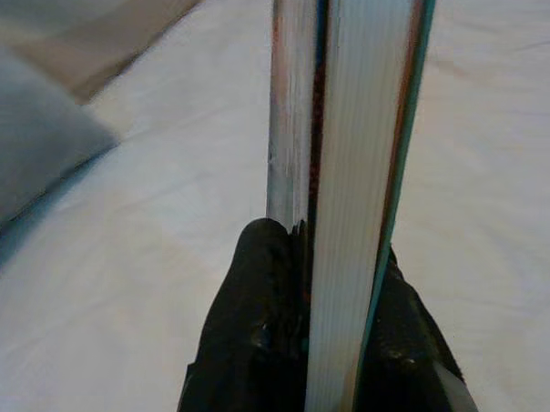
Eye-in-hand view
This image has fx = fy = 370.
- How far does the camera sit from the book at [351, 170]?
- 5.6 centimeters
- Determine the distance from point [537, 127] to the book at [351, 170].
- 37.9 centimeters
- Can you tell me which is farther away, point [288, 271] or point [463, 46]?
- point [463, 46]
